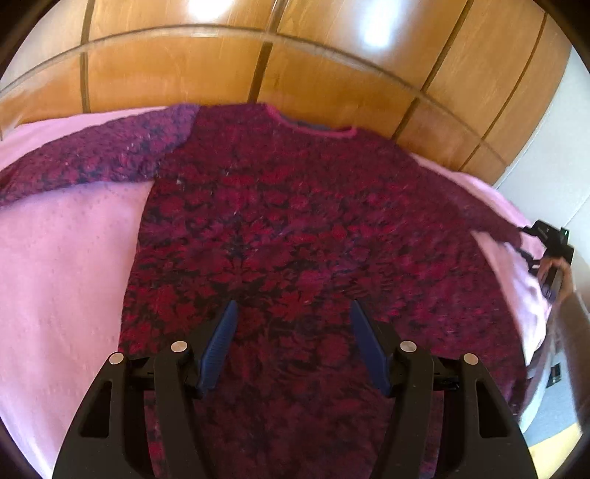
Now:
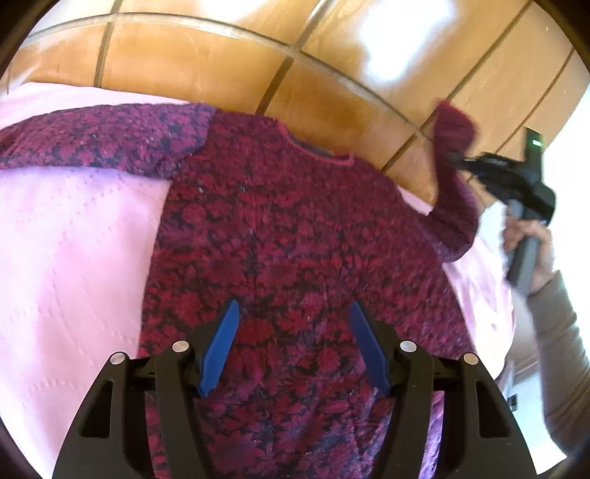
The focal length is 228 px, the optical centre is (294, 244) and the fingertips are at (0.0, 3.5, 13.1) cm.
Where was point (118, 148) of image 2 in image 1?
[99, 160]
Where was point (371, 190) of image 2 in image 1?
[378, 157]
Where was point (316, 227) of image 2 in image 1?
[312, 200]
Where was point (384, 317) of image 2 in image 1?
[404, 292]
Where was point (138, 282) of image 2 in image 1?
[122, 283]
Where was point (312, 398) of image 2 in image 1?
[313, 398]
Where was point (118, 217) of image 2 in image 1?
[106, 225]
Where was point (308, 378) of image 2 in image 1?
[308, 374]
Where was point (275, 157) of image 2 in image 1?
[264, 139]
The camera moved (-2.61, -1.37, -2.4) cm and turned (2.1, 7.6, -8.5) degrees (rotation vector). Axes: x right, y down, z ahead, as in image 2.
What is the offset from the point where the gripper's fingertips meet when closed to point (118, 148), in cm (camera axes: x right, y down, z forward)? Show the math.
Same point in image 1: (99, 160)
Lens distortion: too large to triangulate
Depth ≈ 14.9 cm
Right of the camera ≈ -16.3 cm
Down from the camera ≈ -8.9 cm
Offset = (right, down, depth) − fingertips = (-16.3, -8.9, 14.9) − (0.0, 3.5, 13.1) = (-16.3, -12.4, 1.8) cm
Would closing now pinch that exact spot? no
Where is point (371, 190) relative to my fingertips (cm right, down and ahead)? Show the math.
Same point in image 1: (378, 157)
Lens distortion: too large to triangulate
Depth ≈ 33.8 cm
Right of the camera ≈ 12.2 cm
Down from the camera ≈ -8.6 cm
Offset = (right, down, depth) − fingertips = (12.2, -8.6, 33.8) − (0.0, 3.5, 13.1) = (12.2, -12.1, 20.7) cm
Would closing now pinch that exact spot? no
